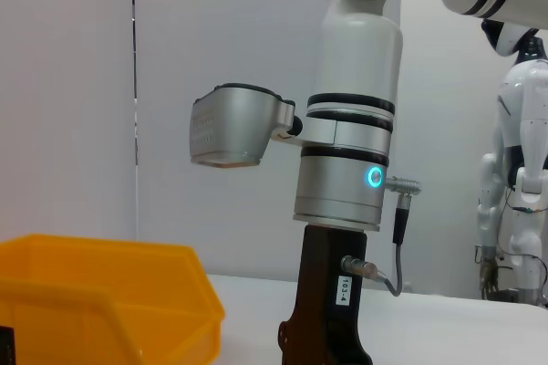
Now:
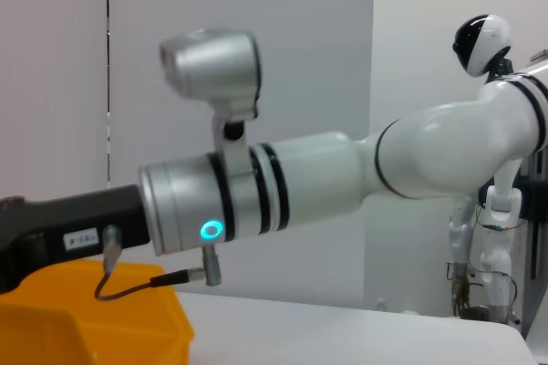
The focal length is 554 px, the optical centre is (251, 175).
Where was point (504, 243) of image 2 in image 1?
[534, 225]
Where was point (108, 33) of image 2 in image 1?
[133, 19]
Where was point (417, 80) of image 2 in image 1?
[444, 61]
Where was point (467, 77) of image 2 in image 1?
[496, 58]
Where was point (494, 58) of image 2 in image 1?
[523, 38]
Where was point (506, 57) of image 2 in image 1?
[536, 35]
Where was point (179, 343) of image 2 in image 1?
[210, 323]
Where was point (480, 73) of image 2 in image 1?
[510, 52]
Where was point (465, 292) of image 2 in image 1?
[494, 275]
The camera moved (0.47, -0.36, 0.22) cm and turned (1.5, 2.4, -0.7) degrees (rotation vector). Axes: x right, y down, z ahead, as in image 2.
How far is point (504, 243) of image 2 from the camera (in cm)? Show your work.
Same point in image 1: (534, 225)
Lens distortion: small
With the camera's turn undone = (534, 225) rotated by (-1.5, -2.4, 0.7) degrees = (505, 242)
Parallax in x = 505 - 504 = 1 px, too small to triangulate
Depth by eye: about 175.8 cm
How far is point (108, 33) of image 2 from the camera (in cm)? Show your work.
Same point in image 1: (133, 19)
Lens distortion: small
With the camera's turn undone = (133, 19) rotated by (-1.5, -2.4, 0.7) degrees = (111, 32)
Parallax in x = 111 - 108 = 3 px, too small to triangulate
Depth by eye: about 88.2 cm
